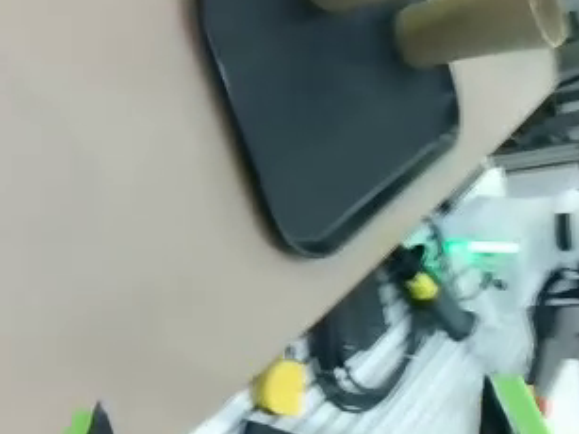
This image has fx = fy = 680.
Seen from the camera, which is farther off, pixel (53, 151) or pixel (383, 359)? Tell me briefly. Answer: Between pixel (383, 359) and pixel (53, 151), the one that lies farther from the camera is pixel (383, 359).
Estimate how far pixel (289, 202) lies from pixel (495, 134) in the physical scene. Tell me briefly. Answer: The segment joining pixel (495, 134) and pixel (289, 202) has a length of 16.3 inches.
need distance pixel (383, 359) to pixel (114, 389)
Tell me briefly. Answer: Measured point to point, pixel (383, 359) and pixel (114, 389) are 20.8 inches apart.
what depth is pixel (495, 134) at
Tell me briefly. Answer: In camera coordinates, pixel (495, 134) has a depth of 33.3 inches.
Depth of pixel (464, 240) from the viewer? Tell me briefly. Answer: From the lens, pixel (464, 240) is about 40.5 inches away.
If you stretched a string from pixel (464, 240) straight to pixel (557, 176), how long would it be? Tell me briefly. Answer: Taking depth into account, pixel (464, 240) and pixel (557, 176) are 56.0 inches apart.
Give the depth of pixel (114, 389) relative to the camera. Tell me briefly. Answer: Seen from the camera, pixel (114, 389) lies at a depth of 16.0 inches.
